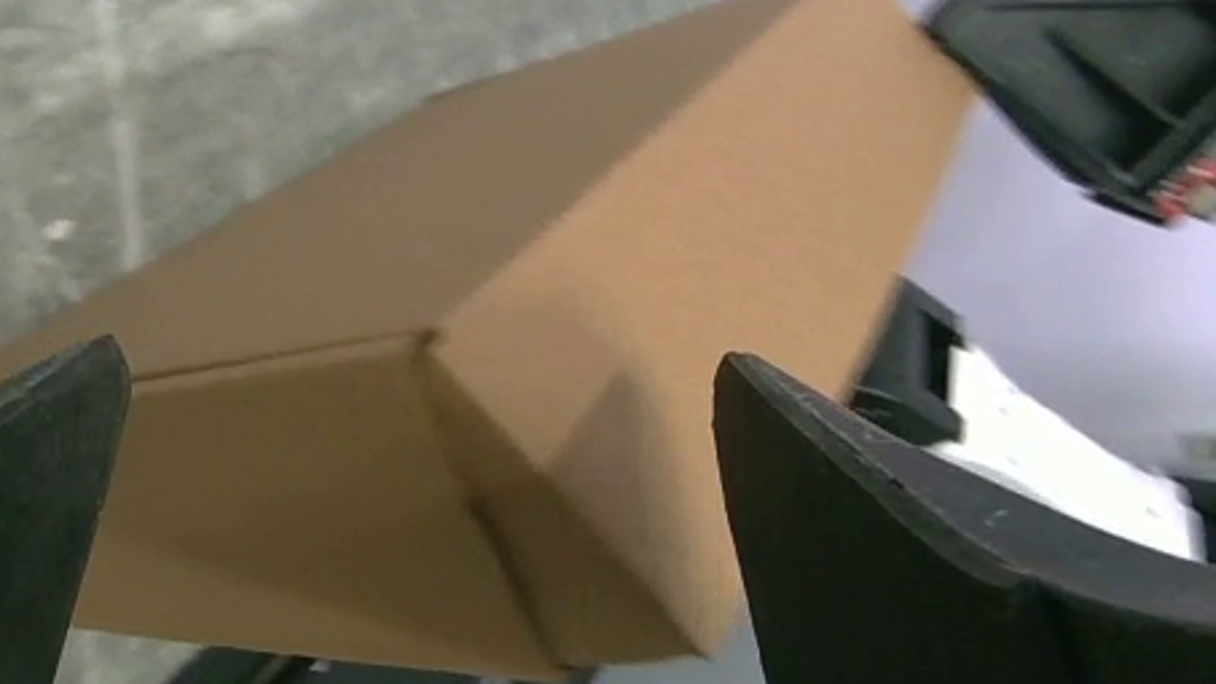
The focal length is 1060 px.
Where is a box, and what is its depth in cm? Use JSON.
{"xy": [420, 443], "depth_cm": 15.0}
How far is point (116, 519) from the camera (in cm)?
21.7
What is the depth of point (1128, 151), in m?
0.32
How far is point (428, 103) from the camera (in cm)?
43.5
